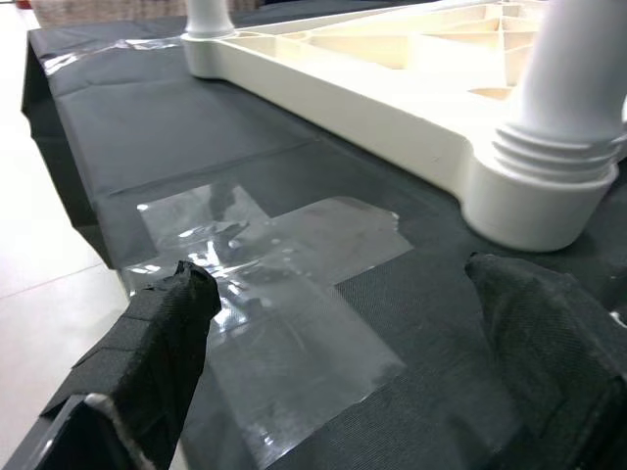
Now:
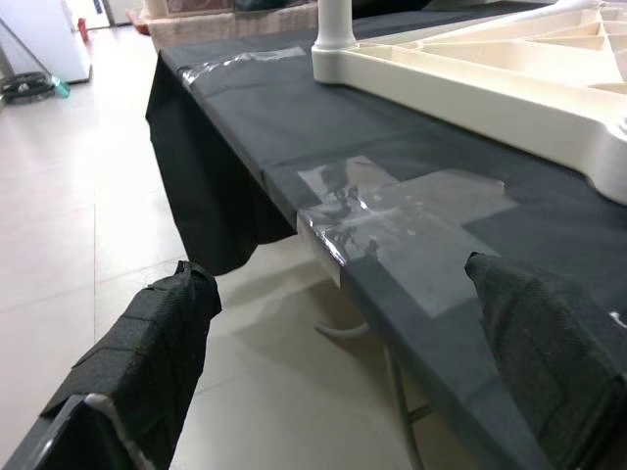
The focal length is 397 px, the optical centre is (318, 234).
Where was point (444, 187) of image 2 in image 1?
[324, 224]
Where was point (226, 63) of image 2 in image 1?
[98, 51]
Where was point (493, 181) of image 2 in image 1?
[385, 213]
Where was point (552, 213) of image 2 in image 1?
[452, 262]
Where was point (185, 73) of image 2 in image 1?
[48, 62]
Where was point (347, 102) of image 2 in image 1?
[231, 103]
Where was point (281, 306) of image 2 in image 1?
hidden
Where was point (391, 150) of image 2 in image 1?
[269, 169]
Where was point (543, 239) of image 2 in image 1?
[438, 306]
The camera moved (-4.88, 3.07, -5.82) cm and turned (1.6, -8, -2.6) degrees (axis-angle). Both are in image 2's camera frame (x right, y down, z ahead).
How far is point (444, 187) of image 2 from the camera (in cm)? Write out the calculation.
Same point in image 1: (324, 224)
Lens distortion: small
Without the rotation = (324, 224) rotated by (-1.6, 8, 2.6) degrees = (380, 237)
Disparity in x = 380 - 444 = -64 px
Pixels from centre = 380 - 318 = 62 px
Depth = (focal length * move right - pixels from centre * move ahead) / disparity = (397 * (-4.88) - 62 * (-5.82)) / (-64) = (-1937.36 - (-360.84)) / (-64) = -1576.52 / (-64) = 24.6 cm
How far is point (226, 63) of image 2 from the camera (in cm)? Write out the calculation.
Same point in image 1: (98, 51)
Lens distortion: small
Without the rotation = (98, 51) rotated by (-1.6, 8, 2.6) degrees = (175, 67)
Disparity in x = 175 - 226 = -51 px
Pixels from centre = 175 - 318 = -143 px
Depth = (focal length * move right - pixels from centre * move ahead) / disparity = (397 * (-4.88) - (-143) * (-5.82)) / (-51) = (-1937.36 - 832.26) / (-51) = -2769.62 / (-51) = 54.3 cm
